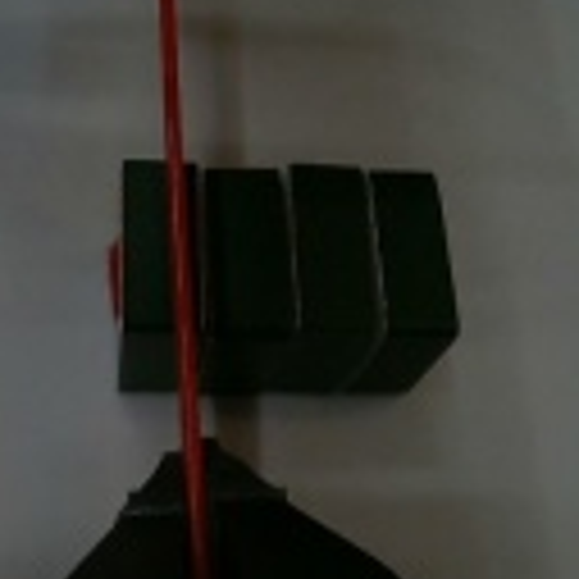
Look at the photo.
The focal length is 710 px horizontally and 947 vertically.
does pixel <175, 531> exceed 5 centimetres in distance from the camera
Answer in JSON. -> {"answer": true}
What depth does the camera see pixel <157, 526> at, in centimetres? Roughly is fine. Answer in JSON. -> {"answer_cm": 10}
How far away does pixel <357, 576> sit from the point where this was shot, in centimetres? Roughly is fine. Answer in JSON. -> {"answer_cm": 9}
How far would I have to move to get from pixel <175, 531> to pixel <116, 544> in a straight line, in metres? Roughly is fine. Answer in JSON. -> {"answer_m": 0.01}
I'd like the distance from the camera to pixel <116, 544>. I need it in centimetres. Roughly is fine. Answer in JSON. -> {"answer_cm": 10}
